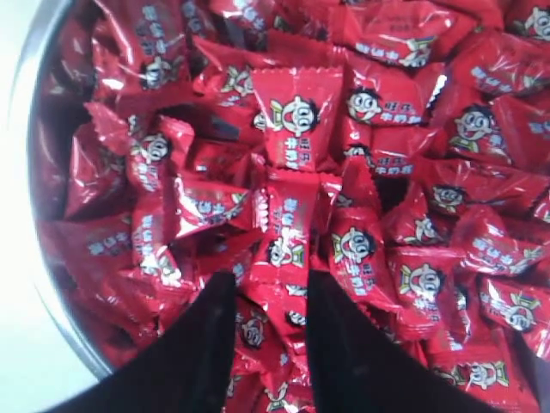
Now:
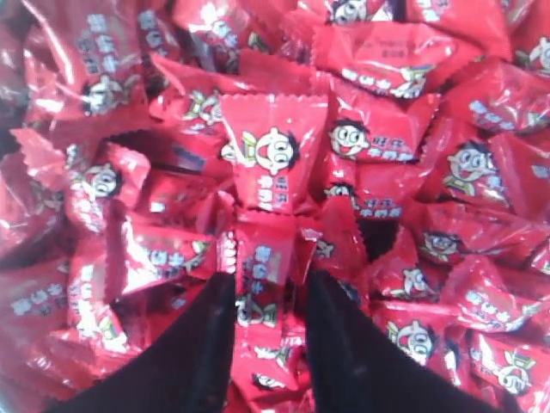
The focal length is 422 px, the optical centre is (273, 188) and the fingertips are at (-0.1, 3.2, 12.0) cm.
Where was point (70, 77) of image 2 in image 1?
[130, 58]
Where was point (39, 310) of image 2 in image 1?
[110, 252]
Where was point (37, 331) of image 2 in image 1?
[108, 270]
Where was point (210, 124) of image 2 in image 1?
[243, 95]
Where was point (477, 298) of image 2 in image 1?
[482, 244]
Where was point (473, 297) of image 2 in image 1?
[478, 243]
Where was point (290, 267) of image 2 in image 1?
[314, 216]
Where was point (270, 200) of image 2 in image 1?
[295, 159]
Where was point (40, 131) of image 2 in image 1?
[107, 104]
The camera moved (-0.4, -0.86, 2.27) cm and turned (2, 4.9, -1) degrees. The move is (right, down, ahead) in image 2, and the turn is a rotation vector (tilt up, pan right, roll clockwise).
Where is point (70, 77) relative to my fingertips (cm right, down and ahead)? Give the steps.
In image 1: (130, 58)
Lens distortion: small
Corrected for the turn = (130, 58) rotated by (-2, -4.9, 1) degrees = (92, 67)
Shift in x = 92 - 70 = 22 px
Pixels from centre = 92 - 273 = -181 px
Depth = (focal length * move right - pixels from centre * move ahead) / shift = (422 * (-0.4) - (-181) * 2.27) / 22 = (-168.8 - (-410.87)) / 22 = 242.07 / 22 = 11.0 cm
Right of the camera = (x - centre x) * depth / focal length = (70 - 273) * 11.0 / 422 = -5.3 cm
Down from the camera = (y - centre y) * depth / focal length = (77 - 188) * 11.0 / 422 = -2.9 cm
Offset = (right, down, depth) - fingertips = (-5.3, -2.9, 11.0) - (-0.1, 3.2, 12.0) = (-5.2, -6.1, -1.0) cm
Between the fingers? no
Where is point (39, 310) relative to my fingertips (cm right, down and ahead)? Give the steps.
In image 1: (110, 252)
Lens distortion: small
Corrected for the turn = (110, 252) rotated by (-2, -4.9, 1) degrees = (65, 267)
Shift in y = 267 - 310 = -43 px
Pixels from centre = 267 - 188 = 79 px
Depth = (focal length * move down - pixels from centre * move ahead) / shift = (422 * (-0.86) - 79 * 2.27) / (-43) = (-362.92 - 179.33) / (-43) = -542.25 / (-43) = 12.6 cm
Right of the camera = (x - centre x) * depth / focal length = (39 - 273) * 12.6 / 422 = -7.0 cm
Down from the camera = (y - centre y) * depth / focal length = (310 - 188) * 12.6 / 422 = 3.6 cm
Offset = (right, down, depth) - fingertips = (-7.0, 3.6, 12.6) - (-0.1, 3.2, 12.0) = (-6.9, 0.4, 0.6) cm
Between the fingers? no
